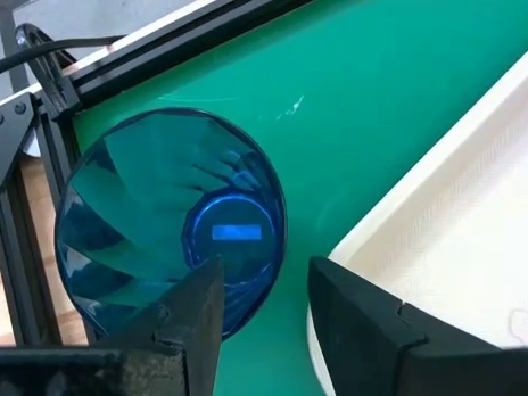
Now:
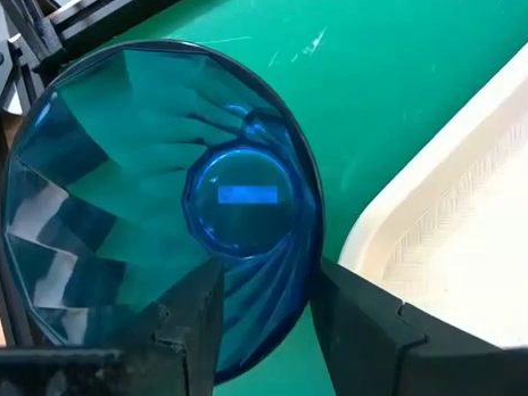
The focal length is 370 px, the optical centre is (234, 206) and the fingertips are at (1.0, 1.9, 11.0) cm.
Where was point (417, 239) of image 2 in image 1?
[391, 260]
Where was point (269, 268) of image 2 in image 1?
[248, 294]
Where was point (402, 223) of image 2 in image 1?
[374, 249]
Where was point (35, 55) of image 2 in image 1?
[54, 106]
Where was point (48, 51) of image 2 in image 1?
[66, 104]
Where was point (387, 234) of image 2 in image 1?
[364, 257]
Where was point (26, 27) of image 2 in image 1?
[48, 83]
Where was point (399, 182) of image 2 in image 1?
[374, 215]
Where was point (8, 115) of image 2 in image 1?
[27, 157]
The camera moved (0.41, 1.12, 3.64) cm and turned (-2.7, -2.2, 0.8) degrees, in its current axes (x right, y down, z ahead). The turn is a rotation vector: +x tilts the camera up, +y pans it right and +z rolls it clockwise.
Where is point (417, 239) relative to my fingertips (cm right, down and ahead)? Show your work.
Same point in image 1: (391, 260)
Lens distortion: small
Without the rotation = (391, 260) rotated by (2.7, 2.2, -0.8) degrees = (408, 241)
Shift in x = 408 − 417 = -9 px, too small to triangulate
Estimated depth ≈ 17.1 cm
Right of the camera = (x − centre x) × depth ÷ focal length = (417 − 234) × 17.1 ÷ 370 = 8.5 cm
Down from the camera = (y − centre y) × depth ÷ focal length = (239 − 206) × 17.1 ÷ 370 = 1.5 cm
Offset = (right, down, depth) − fingertips = (8.5, 1.5, 17.1) − (1.0, 1.9, 11.0) = (7.5, -0.4, 6.1) cm
Between the fingers? no
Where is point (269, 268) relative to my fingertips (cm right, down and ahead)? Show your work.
Same point in image 1: (248, 294)
Lens distortion: small
Without the rotation = (248, 294) rotated by (2.7, 2.2, -0.8) degrees = (263, 276)
Shift in y = 276 − 268 = 8 px, too small to triangulate
Estimated depth ≈ 11.1 cm
Right of the camera = (x − centre x) × depth ÷ focal length = (269 − 234) × 11.1 ÷ 370 = 1.1 cm
Down from the camera = (y − centre y) × depth ÷ focal length = (268 − 206) × 11.1 ÷ 370 = 1.9 cm
Offset = (right, down, depth) − fingertips = (1.1, 1.9, 11.1) − (1.0, 1.9, 11.0) = (0.1, 0.0, 0.1) cm
Between the fingers? yes
